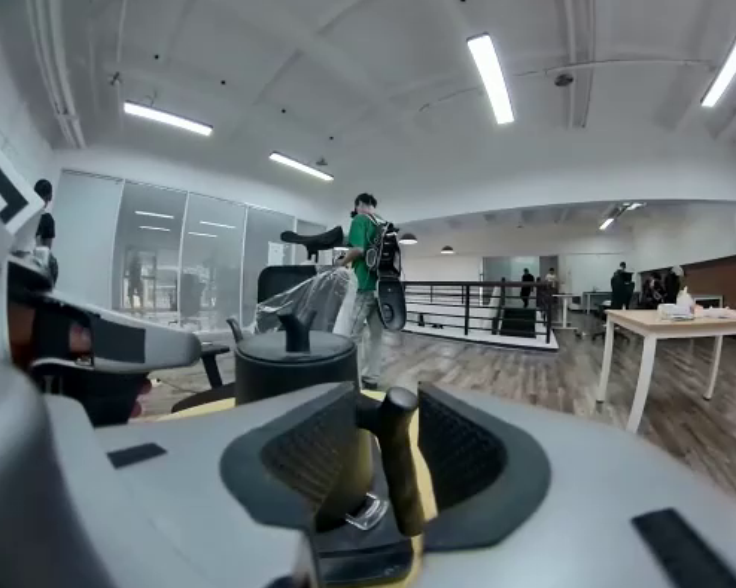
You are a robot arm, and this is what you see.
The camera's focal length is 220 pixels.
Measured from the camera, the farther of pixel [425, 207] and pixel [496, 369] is pixel [425, 207].
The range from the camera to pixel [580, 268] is 386 cm.
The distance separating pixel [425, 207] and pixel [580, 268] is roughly 390 cm.
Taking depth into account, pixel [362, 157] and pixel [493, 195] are 272 cm apart.
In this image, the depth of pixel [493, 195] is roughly 303 cm.
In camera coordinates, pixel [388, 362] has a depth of 254 cm.
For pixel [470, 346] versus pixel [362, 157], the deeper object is pixel [362, 157].
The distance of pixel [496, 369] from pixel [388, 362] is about 119 cm.
